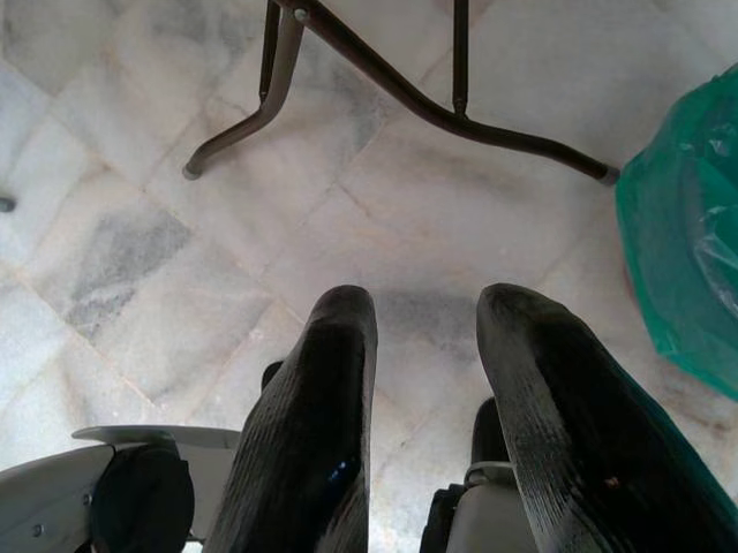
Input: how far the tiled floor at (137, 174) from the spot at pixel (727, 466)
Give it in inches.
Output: 38 inches
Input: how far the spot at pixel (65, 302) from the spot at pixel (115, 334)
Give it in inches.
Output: 5 inches
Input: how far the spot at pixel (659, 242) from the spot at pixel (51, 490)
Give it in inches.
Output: 19 inches
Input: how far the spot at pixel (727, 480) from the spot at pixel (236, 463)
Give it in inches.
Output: 28 inches
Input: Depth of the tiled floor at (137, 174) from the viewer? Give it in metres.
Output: 0.80 metres
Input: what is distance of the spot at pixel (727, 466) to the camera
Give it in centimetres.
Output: 57 centimetres
